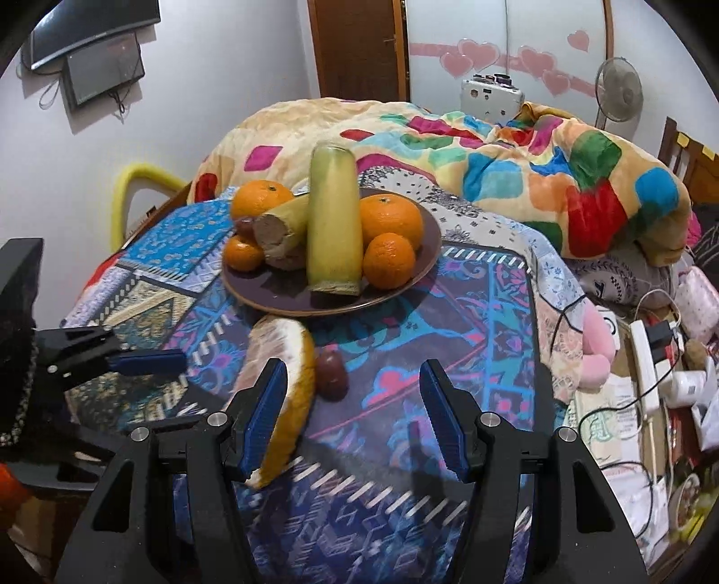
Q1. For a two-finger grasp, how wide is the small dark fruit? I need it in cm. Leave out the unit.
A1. 1.8

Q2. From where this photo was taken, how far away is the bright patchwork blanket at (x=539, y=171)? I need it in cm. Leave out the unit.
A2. 42.9

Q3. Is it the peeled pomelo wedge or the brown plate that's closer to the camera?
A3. peeled pomelo wedge

